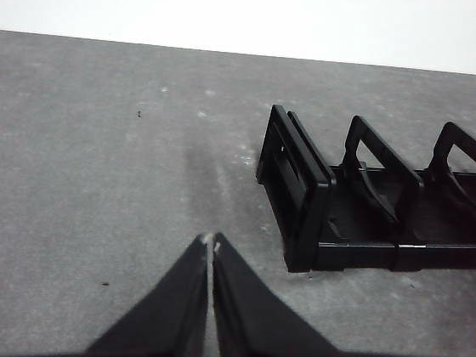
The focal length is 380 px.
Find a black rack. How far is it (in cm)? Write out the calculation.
Location: (395, 217)
Edges: (366, 121), (366, 267)
Size in pixels = 267 - 121 = 146 px
True size ≈ 11.8 cm
Distance from the camera = focal length * true size / size in pixels = 380 * 11.8 / 146 = 30.7 cm
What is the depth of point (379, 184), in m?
0.340
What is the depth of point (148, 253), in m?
0.279
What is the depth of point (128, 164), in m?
0.372
